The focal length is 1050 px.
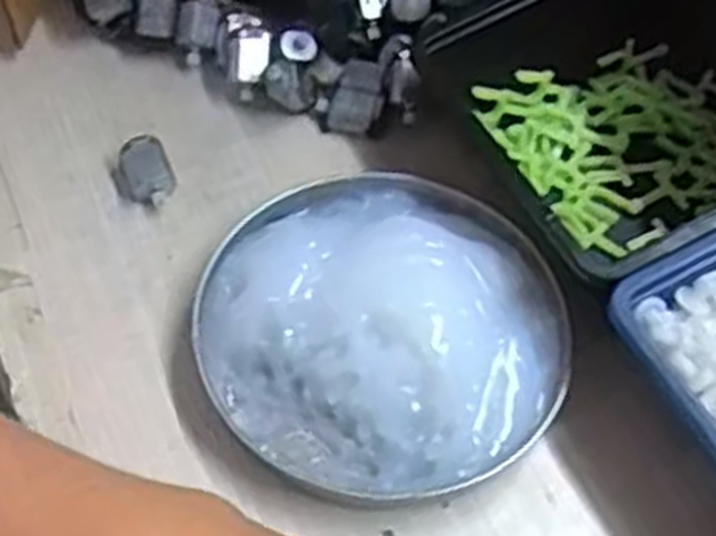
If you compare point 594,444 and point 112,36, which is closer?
point 594,444

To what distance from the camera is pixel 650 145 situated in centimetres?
49.1

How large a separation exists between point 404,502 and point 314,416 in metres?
0.049

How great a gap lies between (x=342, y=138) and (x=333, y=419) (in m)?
0.148

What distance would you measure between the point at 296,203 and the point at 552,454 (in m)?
0.149

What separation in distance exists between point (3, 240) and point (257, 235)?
110 mm

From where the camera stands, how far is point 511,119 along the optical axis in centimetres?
49.5

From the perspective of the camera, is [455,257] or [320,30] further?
[320,30]

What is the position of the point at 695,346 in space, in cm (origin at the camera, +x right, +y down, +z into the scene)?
(12.0, 2.8, 37.5)

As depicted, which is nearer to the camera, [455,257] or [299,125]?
[455,257]

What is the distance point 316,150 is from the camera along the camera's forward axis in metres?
0.487

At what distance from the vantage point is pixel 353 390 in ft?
1.316

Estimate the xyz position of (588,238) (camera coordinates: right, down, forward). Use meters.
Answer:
(0.101, -0.013, 0.460)

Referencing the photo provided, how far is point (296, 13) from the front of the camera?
1.617 feet

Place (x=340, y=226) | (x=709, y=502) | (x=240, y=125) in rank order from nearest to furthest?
(x=709, y=502) → (x=340, y=226) → (x=240, y=125)

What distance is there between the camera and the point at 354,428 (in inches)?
15.74

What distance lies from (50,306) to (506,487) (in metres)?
0.197

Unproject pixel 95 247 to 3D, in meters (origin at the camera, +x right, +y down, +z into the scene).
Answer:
(-0.112, -0.009, 0.446)

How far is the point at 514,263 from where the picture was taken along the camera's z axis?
0.439 metres

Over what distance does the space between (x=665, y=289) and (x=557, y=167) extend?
107mm

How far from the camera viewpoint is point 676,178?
18.90 inches

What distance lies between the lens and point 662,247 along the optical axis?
1.288ft

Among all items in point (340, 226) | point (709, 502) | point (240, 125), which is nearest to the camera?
point (709, 502)
